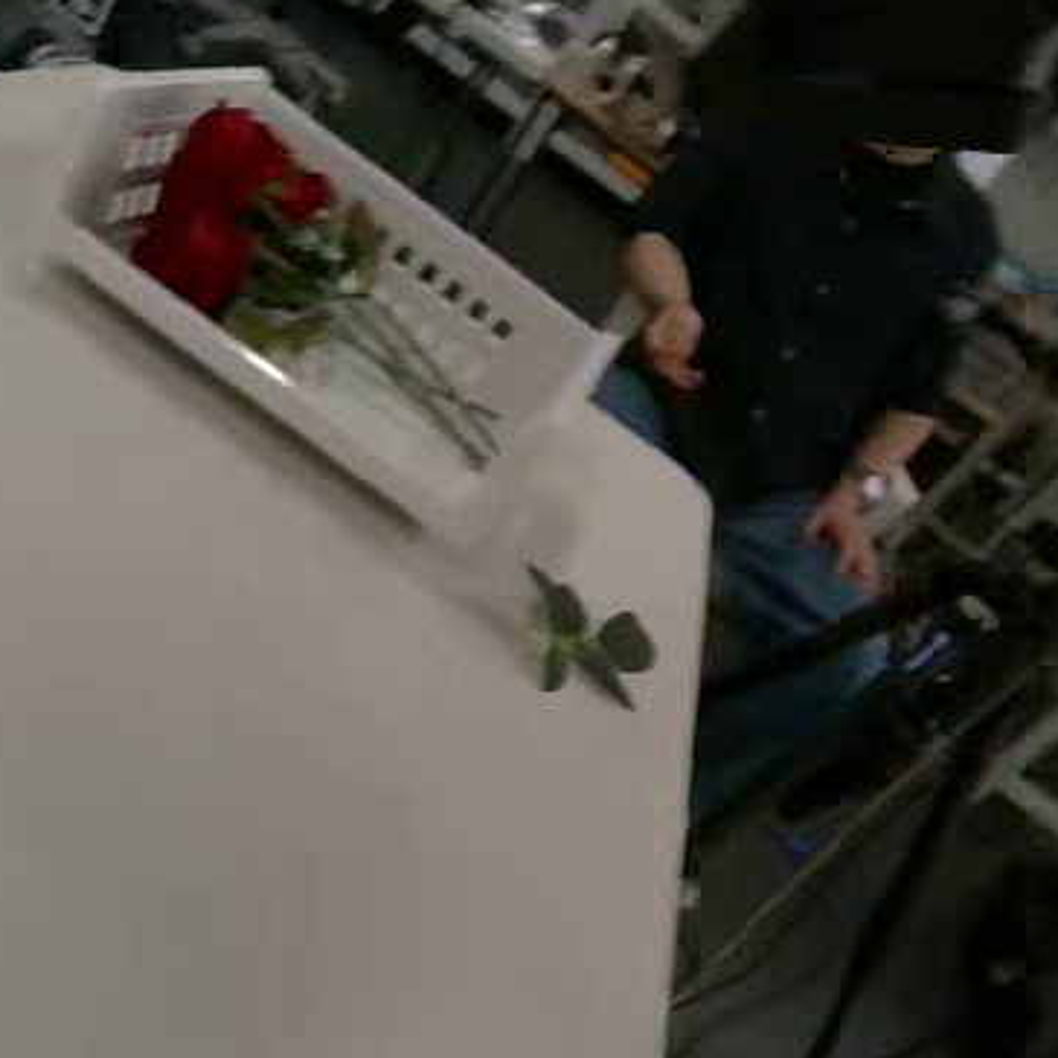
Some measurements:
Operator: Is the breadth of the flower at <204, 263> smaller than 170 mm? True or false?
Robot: true
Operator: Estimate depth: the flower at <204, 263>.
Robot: Depth: 741 mm.
